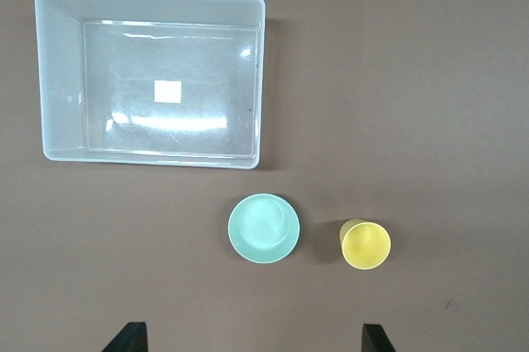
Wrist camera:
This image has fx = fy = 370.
- breadth of the green bowl at (262, 222): 123 mm
- breadth of the yellow cup at (363, 238): 78 mm
- depth reading for the yellow cup at (363, 238): 583 mm
